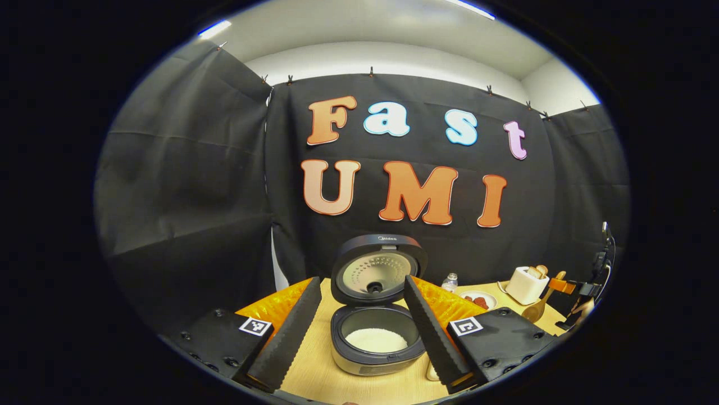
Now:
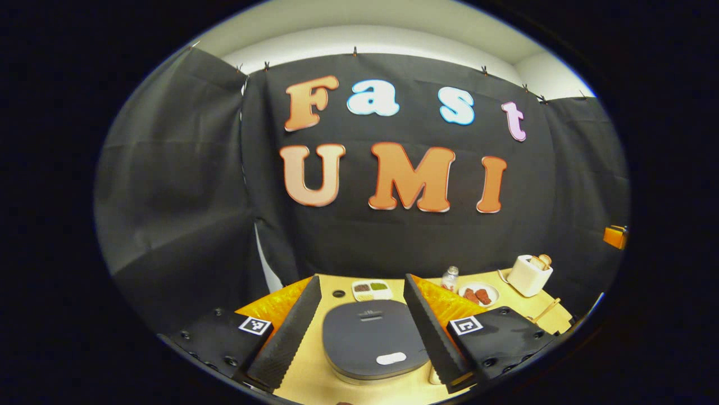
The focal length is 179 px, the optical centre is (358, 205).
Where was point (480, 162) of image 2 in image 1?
[481, 180]
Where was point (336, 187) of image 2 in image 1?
[350, 199]
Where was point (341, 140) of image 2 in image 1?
[357, 157]
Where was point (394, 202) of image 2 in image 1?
[401, 215]
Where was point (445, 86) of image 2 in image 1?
[451, 108]
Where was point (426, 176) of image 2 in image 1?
[431, 193]
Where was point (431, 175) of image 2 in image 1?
[435, 192]
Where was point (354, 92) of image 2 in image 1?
[370, 113]
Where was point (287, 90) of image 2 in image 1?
[310, 106]
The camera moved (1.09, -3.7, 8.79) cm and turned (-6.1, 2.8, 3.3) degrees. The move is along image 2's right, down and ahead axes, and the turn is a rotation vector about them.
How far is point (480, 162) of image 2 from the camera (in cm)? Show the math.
Same point in image 1: (481, 180)
Lens distortion: too large to triangulate
Depth ~ 68.4 cm
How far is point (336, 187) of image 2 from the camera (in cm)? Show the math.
Same point in image 1: (350, 199)
Lens distortion: small
With the camera's turn undone = (350, 199) rotated by (6.1, -2.8, -3.3) degrees = (340, 180)
Disparity in y = 180 - 187 = -7 px, too small to triangulate
Depth ~ 79.7 cm
